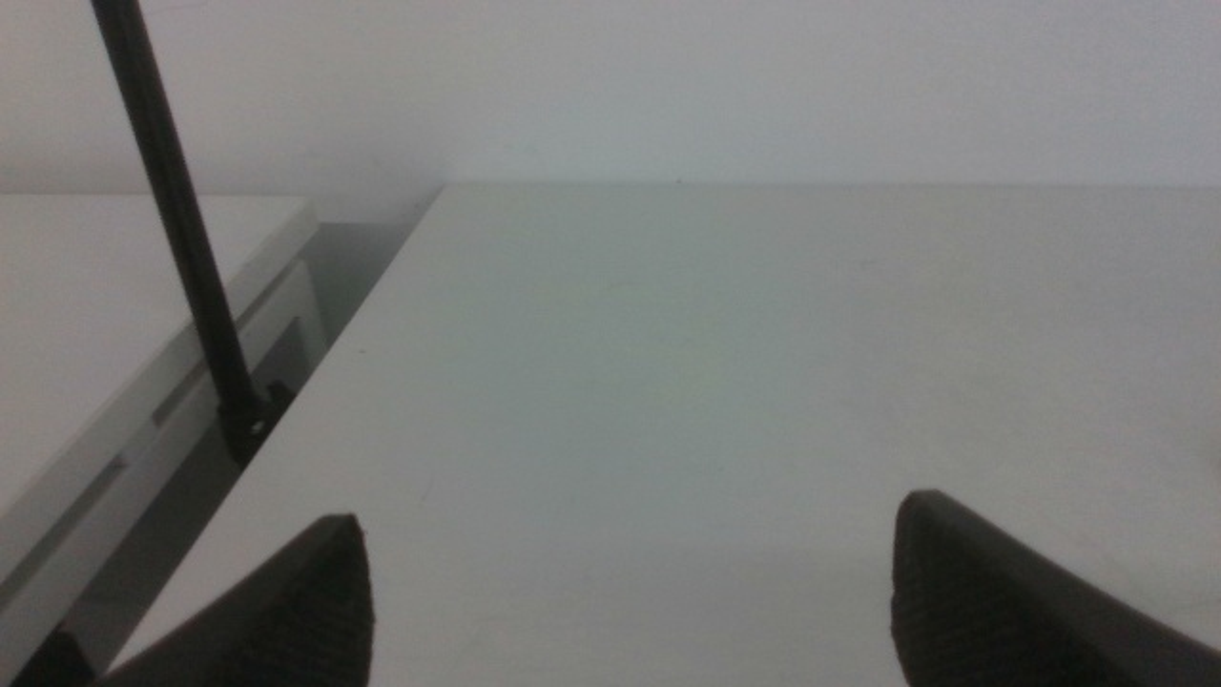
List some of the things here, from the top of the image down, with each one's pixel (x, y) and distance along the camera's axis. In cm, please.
black metal pole: [245, 418]; 50.5 cm
white side table: [575, 436]; 39.2 cm

